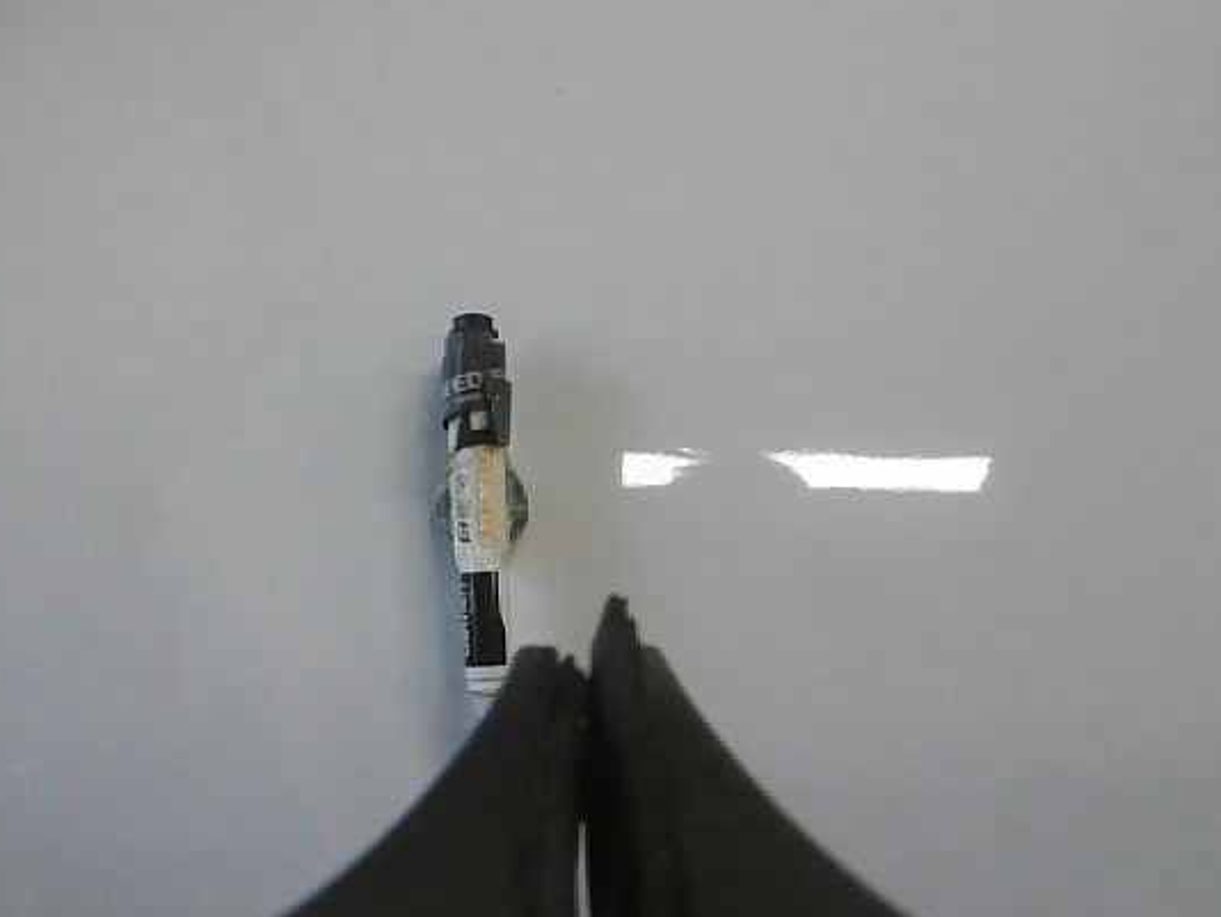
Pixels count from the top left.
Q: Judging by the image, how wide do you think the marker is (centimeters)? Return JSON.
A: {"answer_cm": 1.8}
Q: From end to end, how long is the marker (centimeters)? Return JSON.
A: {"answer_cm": 12.3}
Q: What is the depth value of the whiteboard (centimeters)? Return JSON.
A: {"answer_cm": 38.1}
